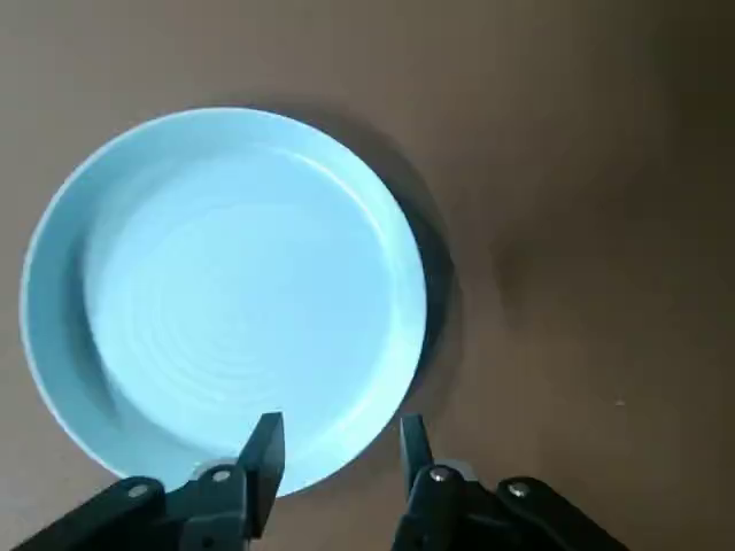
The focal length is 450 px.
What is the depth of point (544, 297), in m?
0.237
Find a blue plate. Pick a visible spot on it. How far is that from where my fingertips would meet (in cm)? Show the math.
Where the fingertips would meet: pixel (344, 433), depth ≈ 15.6 cm
Blue plate: pixel (224, 299), depth ≈ 22.4 cm
Forward = object depth - fingertip depth = 22.4 - 15.6 = 6.8 cm
Right of the fingertips ≈ -6.4 cm
Down from the fingertips ≈ -4.4 cm
Straight-line distance = √(forward² + right² + down²) = √(6.8² + (-6.4)² + (-4.4)²) = 10.3 cm
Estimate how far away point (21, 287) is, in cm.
21.8
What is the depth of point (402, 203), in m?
0.231
